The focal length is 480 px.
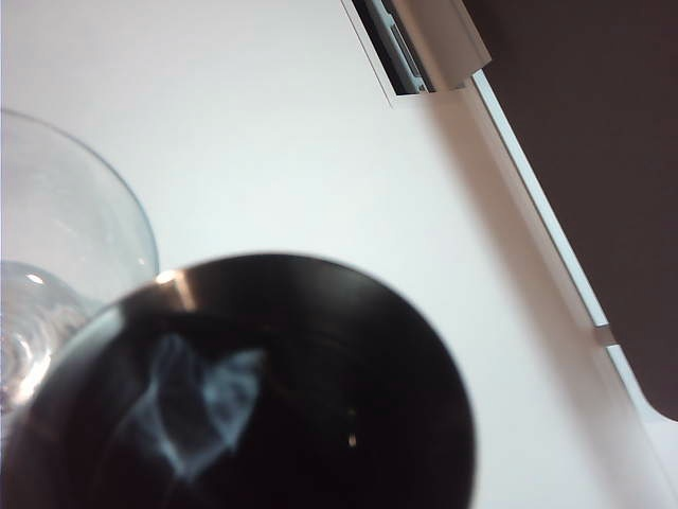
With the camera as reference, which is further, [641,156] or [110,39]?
[641,156]

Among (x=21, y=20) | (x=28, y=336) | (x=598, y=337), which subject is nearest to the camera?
(x=28, y=336)

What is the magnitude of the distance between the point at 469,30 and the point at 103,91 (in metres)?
0.372

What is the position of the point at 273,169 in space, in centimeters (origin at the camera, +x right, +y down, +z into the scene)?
(-5.5, -6.5, 37.3)

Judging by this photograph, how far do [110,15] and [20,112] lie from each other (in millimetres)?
105

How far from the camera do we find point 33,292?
10.14 inches

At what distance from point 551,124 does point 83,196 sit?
1.447 ft

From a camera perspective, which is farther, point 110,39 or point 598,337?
point 598,337

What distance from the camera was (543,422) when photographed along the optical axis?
0.447 m

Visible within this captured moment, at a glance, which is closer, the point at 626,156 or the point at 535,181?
the point at 626,156

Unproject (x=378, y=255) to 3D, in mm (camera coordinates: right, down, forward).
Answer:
(28, 2, 403)

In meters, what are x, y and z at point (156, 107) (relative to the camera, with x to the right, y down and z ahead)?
(-0.131, -0.101, 0.336)

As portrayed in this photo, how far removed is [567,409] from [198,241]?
38.3 centimetres

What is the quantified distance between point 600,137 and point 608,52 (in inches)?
3.03

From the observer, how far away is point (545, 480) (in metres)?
0.423

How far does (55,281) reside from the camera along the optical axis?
0.265 m

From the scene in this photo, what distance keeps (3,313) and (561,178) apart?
1.631 feet

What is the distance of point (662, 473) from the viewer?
20.69 inches

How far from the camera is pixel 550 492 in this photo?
0.421 m

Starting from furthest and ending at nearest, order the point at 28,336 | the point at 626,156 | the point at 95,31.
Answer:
the point at 626,156 > the point at 95,31 > the point at 28,336

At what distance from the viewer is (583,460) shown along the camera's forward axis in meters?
0.460

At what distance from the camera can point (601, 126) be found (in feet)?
1.536

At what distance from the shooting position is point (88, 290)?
0.893ft
